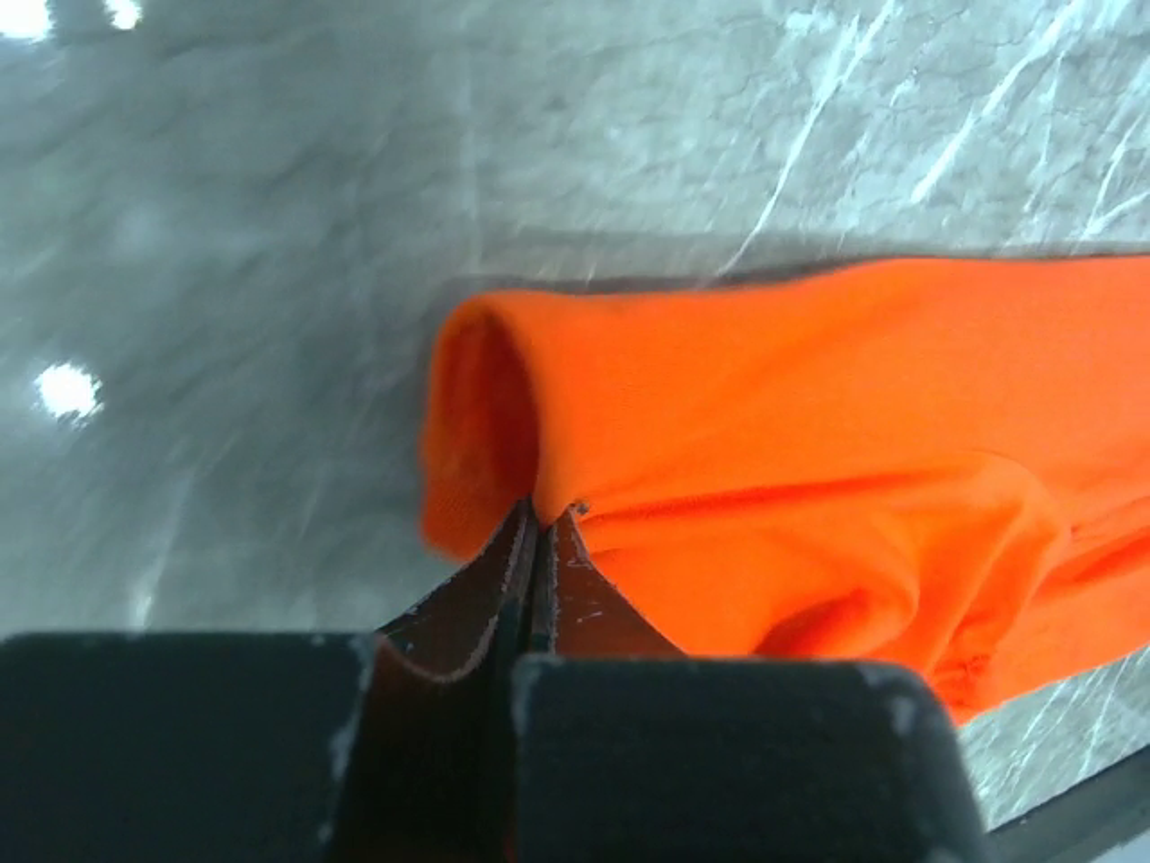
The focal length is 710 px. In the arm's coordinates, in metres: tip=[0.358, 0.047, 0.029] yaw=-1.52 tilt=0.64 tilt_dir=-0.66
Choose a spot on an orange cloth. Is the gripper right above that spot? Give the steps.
Orange cloth: at (884, 459)
Going straight down, the gripper lands at: (517, 487)
Error right in the picture ≈ 0.122 m
Error up in the picture ≈ -0.017 m, ignoring height (the point only appears above the landing spot because of the viewpoint)
Picture right, in the arm's axes = (cos(yaw), sin(yaw)) = (cos(-1.52), sin(-1.52)) = (0.051, -0.999)
Picture up, in the arm's axes = (-sin(yaw), cos(yaw)) = (0.999, 0.051)
Move = error right * picture right + error up * picture up = 0.122 * (0.051, -0.999) + (-0.017) * (0.999, 0.051) = (-0.011, -0.123) m
New position = tip + move = (0.358, 0.047) + (-0.011, -0.123) = (0.347, -0.076) m
Length of the move = sqrt((-0.011)^2 + (-0.123)^2) = 0.123 m
Lined up (within 0.02 m)? 0.123 >= 0.02, so no
